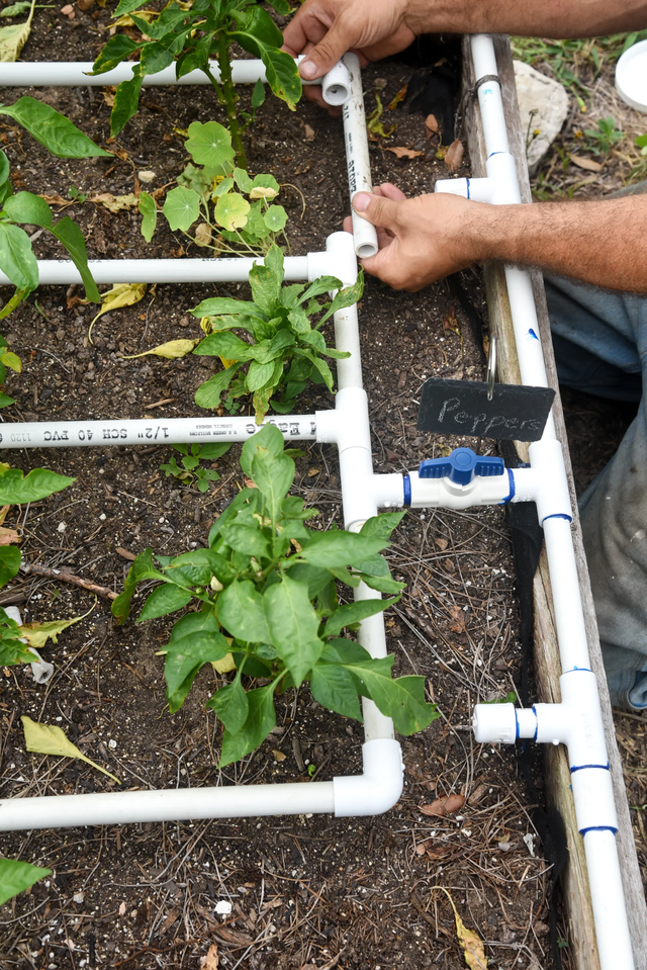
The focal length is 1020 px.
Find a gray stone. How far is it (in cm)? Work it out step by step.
Position in the image: (539, 110)
Edge pixels: (534, 68), (535, 172)
Size in pixels = sqrt((535 - 534)^2 + (172 - 68)^2) = 104 px
True size: about 11.8 cm
Distance from the camera = focal length * true size / size in pixels = 1020 * 11.8 / 104 = 115.7 cm
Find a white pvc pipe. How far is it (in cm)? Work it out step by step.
Position in the image: (357, 157)
Edge pixels: (351, 54), (365, 258)
Size in pixels = sqrt((365 - 351)^2 + (258 - 54)^2) = 204 px
True size: about 18.0 cm
Distance from the camera = focal length * true size / size in pixels = 1020 * 18.0 / 204 = 90.0 cm
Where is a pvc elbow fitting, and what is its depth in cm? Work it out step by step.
Position in the image: (371, 782)
Edge pixels: (343, 817), (399, 745)
Size in pixels = sqrt((399 - 343)^2 + (817 - 745)^2) = 91 px
True size: about 6.3 cm
Distance from the camera = focal length * true size / size in pixels = 1020 * 6.3 / 91 = 70.6 cm
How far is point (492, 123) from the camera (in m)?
0.893
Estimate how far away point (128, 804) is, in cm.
69.1
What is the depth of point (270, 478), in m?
0.641
